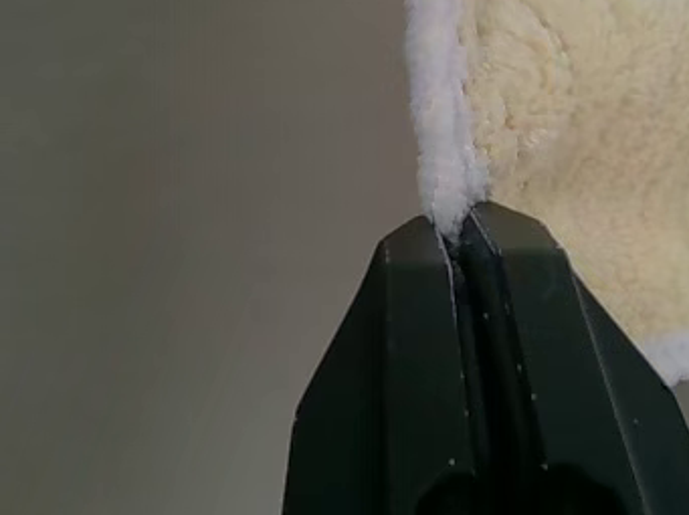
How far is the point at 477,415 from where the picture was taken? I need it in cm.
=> Approximately 6.8 centimeters
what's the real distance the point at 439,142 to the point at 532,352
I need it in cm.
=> Approximately 3.0 centimeters
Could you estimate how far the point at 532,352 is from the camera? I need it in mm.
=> Approximately 66 millimeters
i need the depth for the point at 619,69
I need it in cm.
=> Approximately 10.4 centimeters
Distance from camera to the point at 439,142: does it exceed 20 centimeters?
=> No
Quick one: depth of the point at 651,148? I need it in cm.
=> Approximately 10.7 centimeters
